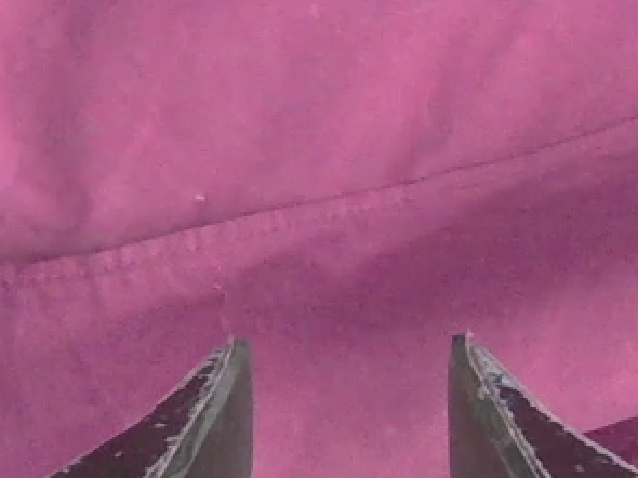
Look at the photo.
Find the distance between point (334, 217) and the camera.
25.1 cm.

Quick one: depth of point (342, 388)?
21.9 cm.

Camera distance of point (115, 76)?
24.0 cm.

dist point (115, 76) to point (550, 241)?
11.8 cm.

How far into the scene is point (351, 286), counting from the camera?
24.5 cm.

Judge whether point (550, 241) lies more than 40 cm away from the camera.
No.

